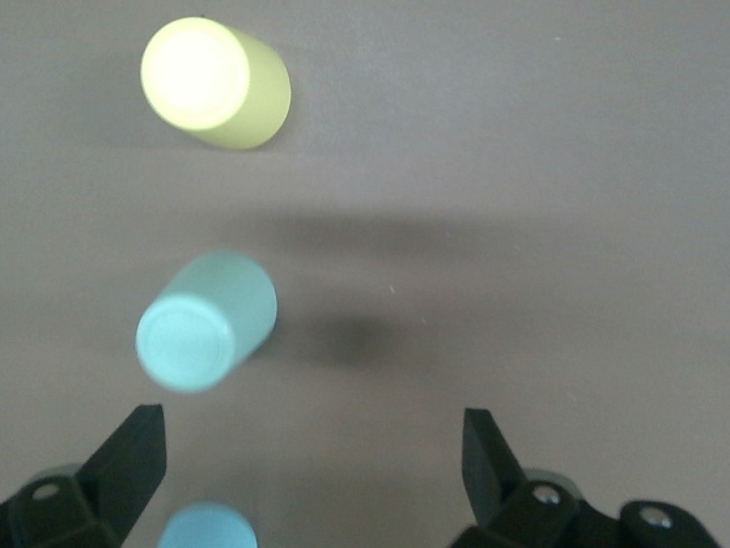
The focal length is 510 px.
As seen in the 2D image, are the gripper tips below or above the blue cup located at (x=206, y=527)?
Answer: Above.
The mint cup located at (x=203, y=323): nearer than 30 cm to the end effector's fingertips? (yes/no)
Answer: Yes.
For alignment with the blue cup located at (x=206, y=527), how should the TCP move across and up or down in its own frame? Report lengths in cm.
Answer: 9.7 cm to the left / 18.2 cm down.
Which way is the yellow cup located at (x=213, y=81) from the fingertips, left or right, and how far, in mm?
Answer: 59 mm to the left.
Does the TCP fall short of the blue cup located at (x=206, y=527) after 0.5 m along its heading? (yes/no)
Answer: No.
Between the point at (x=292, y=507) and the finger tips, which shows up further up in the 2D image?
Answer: The finger tips.
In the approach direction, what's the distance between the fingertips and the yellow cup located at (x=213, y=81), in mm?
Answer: 110 mm.
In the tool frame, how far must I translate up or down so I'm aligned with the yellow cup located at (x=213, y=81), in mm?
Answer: 127 mm up.
